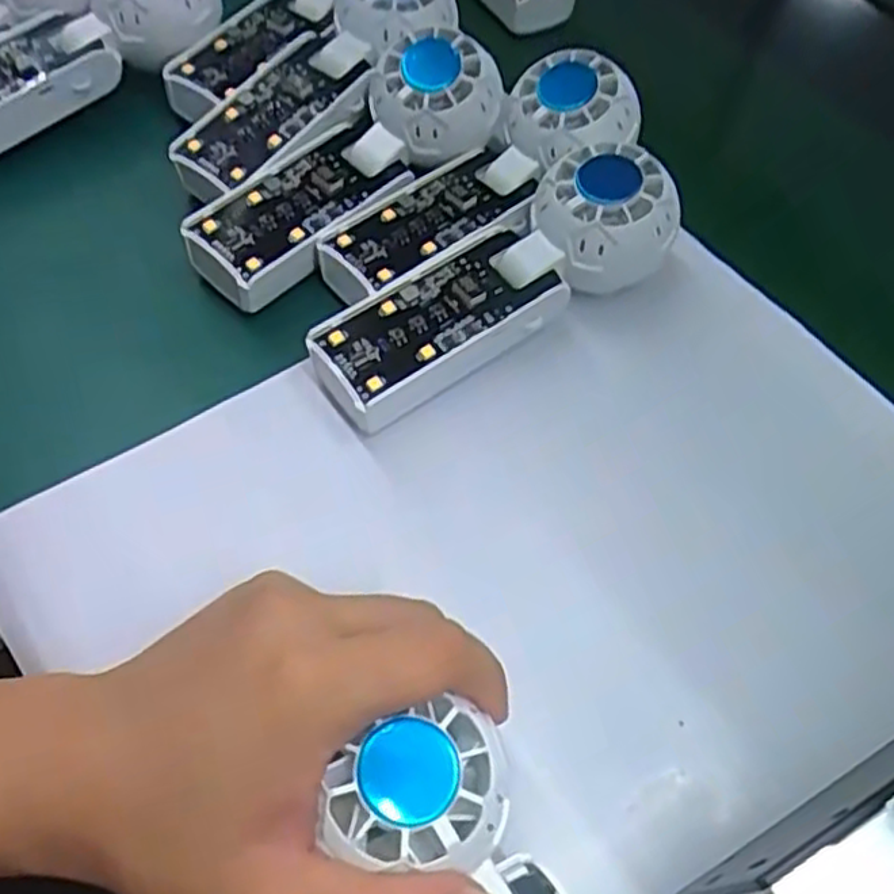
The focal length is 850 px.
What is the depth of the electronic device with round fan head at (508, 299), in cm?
36.0
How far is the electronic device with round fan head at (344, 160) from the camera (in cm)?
39.1
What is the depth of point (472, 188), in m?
0.376
